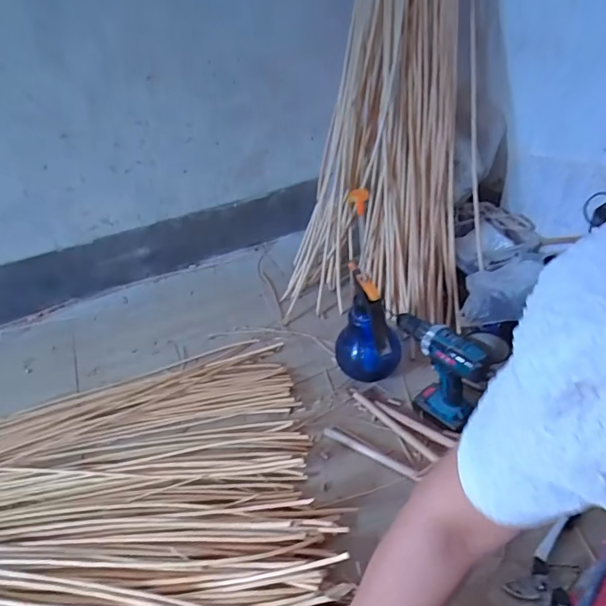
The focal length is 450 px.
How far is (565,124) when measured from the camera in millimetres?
1036

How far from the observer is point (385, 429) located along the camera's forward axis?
2.886 ft

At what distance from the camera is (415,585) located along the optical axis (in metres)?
0.383

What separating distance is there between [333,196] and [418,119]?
285 mm

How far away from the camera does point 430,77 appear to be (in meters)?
1.053

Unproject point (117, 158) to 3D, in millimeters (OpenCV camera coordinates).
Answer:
(-436, -339, 1055)

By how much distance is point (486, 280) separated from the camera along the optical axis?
90.8 cm

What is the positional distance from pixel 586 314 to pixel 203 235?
1.208 metres

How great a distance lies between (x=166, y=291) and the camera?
1.279 meters

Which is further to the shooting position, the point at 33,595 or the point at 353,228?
the point at 353,228

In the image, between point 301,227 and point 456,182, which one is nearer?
point 456,182

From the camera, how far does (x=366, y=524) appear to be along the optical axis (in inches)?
29.08

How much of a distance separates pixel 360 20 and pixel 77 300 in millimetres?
1019

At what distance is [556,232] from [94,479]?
1.115 metres

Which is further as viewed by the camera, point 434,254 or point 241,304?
point 241,304

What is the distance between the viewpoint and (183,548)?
69.9cm

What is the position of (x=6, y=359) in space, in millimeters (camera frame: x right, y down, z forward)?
(-715, 137, 1077)

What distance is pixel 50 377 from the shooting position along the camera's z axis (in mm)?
1043

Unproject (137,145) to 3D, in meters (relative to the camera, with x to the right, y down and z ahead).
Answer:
(-0.384, -0.365, 1.037)

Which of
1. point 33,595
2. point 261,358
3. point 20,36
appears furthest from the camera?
point 261,358

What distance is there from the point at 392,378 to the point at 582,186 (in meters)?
0.592

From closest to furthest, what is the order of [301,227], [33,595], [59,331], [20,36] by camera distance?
[33,595] → [20,36] → [59,331] → [301,227]

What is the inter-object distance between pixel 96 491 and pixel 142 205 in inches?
27.43
